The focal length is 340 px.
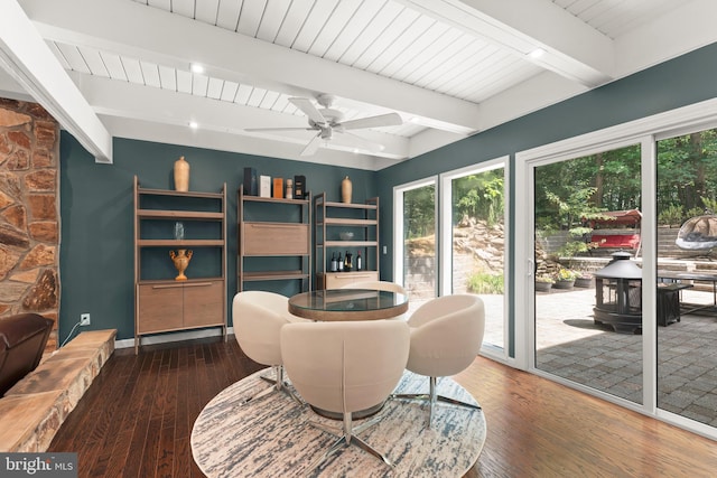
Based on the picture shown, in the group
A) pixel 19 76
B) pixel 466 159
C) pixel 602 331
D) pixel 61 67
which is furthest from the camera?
pixel 466 159

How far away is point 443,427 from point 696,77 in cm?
279

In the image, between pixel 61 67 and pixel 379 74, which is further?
pixel 379 74

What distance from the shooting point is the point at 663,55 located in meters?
2.31

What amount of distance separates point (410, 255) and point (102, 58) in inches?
163

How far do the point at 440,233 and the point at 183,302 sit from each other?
10.7 feet

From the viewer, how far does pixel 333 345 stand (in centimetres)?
169

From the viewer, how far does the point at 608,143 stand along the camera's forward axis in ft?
8.86

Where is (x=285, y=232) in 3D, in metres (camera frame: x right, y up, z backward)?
(-1.00, 0.09, -4.61)

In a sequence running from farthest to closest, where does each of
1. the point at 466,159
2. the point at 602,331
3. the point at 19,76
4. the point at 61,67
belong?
1. the point at 466,159
2. the point at 602,331
3. the point at 61,67
4. the point at 19,76

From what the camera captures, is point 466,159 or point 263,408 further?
point 466,159

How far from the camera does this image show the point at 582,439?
211cm

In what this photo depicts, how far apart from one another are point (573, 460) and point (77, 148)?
532 centimetres

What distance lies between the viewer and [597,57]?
8.02ft

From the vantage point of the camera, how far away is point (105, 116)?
389 cm

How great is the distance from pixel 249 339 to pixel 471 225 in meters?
2.88

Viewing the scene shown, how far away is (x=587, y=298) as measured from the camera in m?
2.97

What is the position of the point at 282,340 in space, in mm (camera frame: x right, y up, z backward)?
(-401, -540, -1795)

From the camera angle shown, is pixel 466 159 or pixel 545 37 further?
pixel 466 159

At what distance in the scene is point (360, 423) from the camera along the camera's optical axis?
2.25m

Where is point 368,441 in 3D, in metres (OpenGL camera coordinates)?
(0.06, -1.22, -2.04)

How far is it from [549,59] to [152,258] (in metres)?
4.52

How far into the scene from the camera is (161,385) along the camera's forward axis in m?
2.92
